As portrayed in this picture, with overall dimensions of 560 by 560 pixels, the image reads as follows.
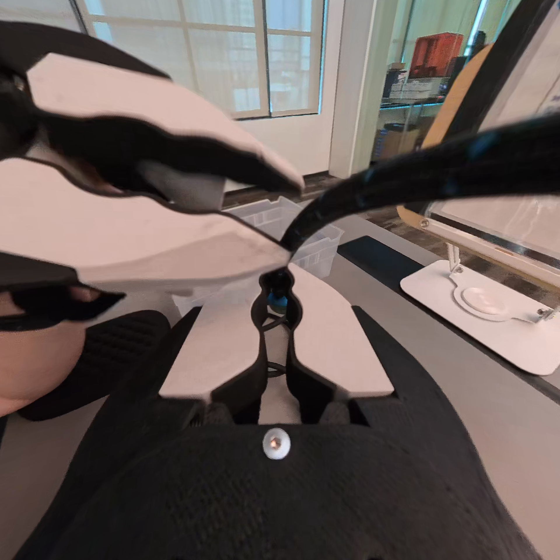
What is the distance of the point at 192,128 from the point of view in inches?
2.87

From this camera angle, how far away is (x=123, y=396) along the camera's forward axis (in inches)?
2.49

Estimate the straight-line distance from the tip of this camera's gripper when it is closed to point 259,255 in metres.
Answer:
0.07

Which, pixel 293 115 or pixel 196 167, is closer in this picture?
pixel 196 167

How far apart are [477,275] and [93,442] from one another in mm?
590

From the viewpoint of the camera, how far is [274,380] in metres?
0.31

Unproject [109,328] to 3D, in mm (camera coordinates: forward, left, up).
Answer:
(366, 265, -76)

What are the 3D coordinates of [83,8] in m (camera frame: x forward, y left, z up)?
(1.704, 1.422, 1.966)

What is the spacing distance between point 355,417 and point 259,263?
4.9 cm

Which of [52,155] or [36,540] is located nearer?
[36,540]

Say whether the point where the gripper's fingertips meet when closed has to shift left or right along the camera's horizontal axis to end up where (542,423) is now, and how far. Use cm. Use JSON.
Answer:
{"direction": "right", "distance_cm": 29.9}

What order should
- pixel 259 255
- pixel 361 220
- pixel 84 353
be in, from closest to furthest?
pixel 259 255
pixel 84 353
pixel 361 220

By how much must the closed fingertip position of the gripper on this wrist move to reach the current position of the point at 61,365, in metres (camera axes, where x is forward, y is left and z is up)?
(0.130, 0.254, -0.107)

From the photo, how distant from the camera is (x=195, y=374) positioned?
0.07 metres

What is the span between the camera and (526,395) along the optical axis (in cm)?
29.0

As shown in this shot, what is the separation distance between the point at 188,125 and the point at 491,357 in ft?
1.47

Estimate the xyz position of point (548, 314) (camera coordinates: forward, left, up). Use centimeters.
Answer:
(34.6, -39.6, -5.0)

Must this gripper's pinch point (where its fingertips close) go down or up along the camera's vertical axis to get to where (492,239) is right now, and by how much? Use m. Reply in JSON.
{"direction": "up", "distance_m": 0.044}

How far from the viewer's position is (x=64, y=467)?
24.7 cm

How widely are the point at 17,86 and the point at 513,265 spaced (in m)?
0.41

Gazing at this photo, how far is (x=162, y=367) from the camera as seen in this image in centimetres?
7.1

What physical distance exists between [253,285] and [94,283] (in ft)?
0.19

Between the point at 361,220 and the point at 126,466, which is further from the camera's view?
the point at 361,220

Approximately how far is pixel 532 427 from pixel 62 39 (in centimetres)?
47.1

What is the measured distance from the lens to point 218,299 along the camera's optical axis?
0.326 ft

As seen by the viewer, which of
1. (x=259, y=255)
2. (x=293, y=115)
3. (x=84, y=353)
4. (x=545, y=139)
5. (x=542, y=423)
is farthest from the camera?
(x=293, y=115)

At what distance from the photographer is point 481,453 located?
0.810 ft
